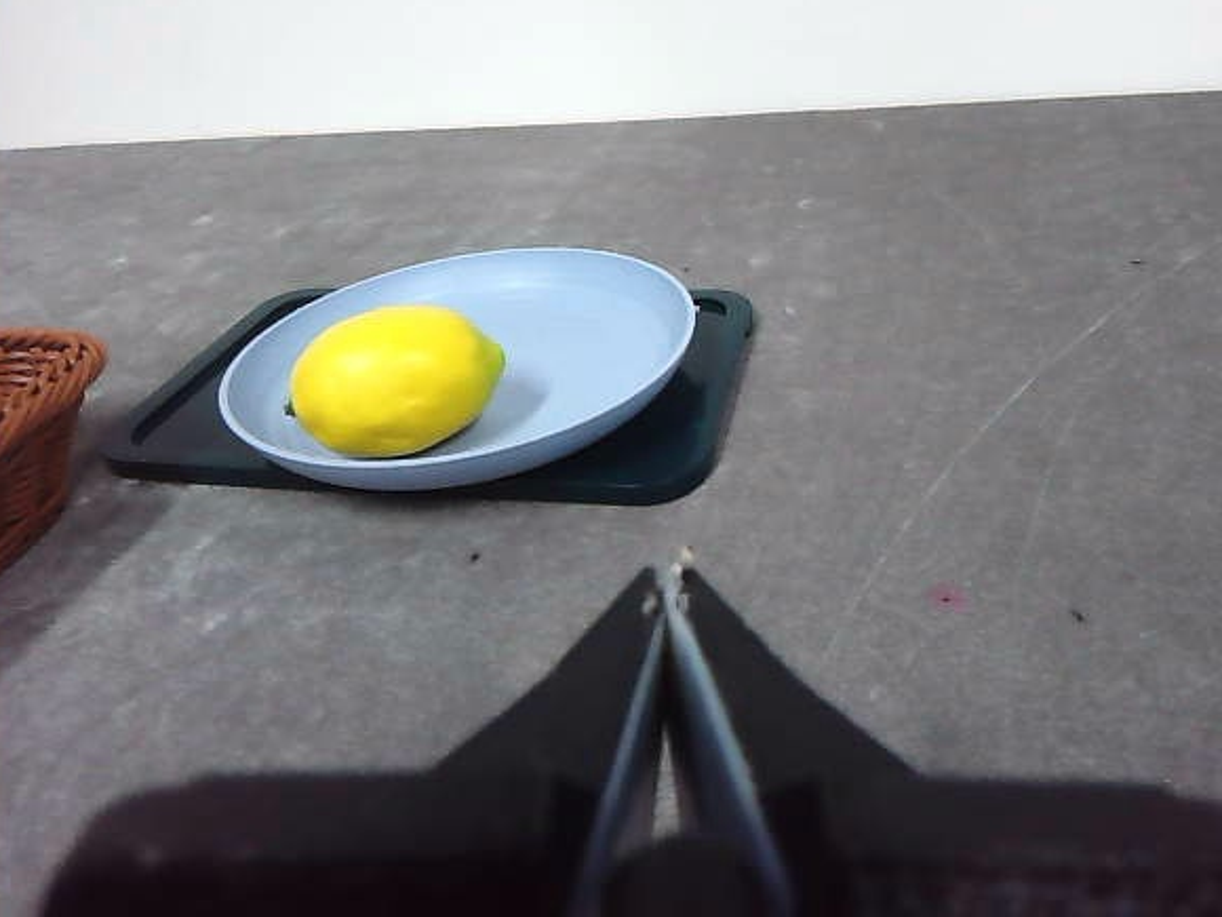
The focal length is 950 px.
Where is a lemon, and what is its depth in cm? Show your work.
Position in the image: (390, 380)
Edges: (291, 381), (496, 381)
Span in pixels = 496 - 291 = 205 px
Actual span ≈ 7.4 cm
Distance from the camera = focal length · actual span / span in pixels = 950 · 7.4 / 205 = 34.3 cm
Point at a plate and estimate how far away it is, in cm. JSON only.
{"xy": [593, 325], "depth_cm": 45.0}
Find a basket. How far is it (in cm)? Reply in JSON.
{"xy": [22, 506], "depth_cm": 35.1}
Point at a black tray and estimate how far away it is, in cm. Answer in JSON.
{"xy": [658, 458], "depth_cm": 36.5}
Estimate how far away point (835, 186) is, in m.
0.608
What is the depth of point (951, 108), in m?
0.719
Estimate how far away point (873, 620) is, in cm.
29.3
